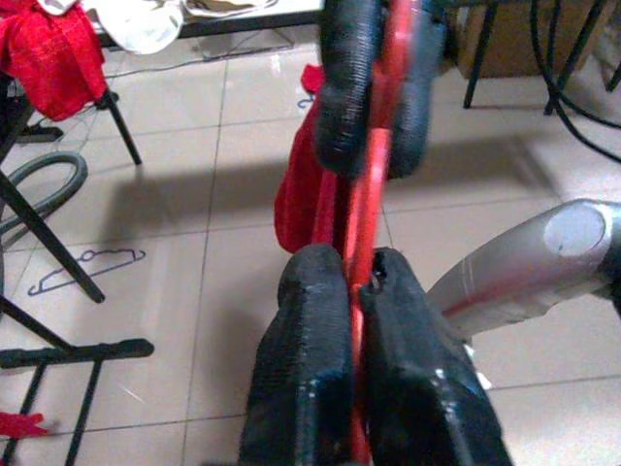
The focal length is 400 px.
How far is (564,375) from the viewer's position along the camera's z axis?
0.865 metres

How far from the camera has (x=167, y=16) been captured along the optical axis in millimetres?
534

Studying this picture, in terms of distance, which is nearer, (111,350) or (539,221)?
(539,221)

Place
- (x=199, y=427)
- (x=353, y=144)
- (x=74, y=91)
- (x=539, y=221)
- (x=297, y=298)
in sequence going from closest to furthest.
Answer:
(x=297, y=298), (x=353, y=144), (x=539, y=221), (x=74, y=91), (x=199, y=427)

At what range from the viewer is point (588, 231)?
312 millimetres

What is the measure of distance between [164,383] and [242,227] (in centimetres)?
46.6

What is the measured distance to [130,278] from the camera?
1.066 metres

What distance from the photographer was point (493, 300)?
398mm

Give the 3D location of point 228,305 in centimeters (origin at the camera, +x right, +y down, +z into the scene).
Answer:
(-21.7, 18.6, 100.6)

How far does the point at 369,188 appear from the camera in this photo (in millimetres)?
82

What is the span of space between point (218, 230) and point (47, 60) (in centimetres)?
68.9

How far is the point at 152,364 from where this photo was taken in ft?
3.026

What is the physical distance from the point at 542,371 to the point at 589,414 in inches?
4.32

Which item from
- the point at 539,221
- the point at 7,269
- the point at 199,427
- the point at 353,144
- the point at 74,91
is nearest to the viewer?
the point at 353,144

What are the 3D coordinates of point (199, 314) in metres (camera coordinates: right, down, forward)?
(-0.288, 0.207, 0.996)

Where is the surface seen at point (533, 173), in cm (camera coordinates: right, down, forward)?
(70.3, -18.9, 125.2)

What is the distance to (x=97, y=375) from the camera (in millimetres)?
906

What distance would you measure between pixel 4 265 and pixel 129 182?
416 mm

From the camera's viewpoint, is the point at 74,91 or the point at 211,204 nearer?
the point at 74,91

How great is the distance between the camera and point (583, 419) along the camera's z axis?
81.3 cm

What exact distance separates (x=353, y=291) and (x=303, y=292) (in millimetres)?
13

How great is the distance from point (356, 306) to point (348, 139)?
4.3 cm
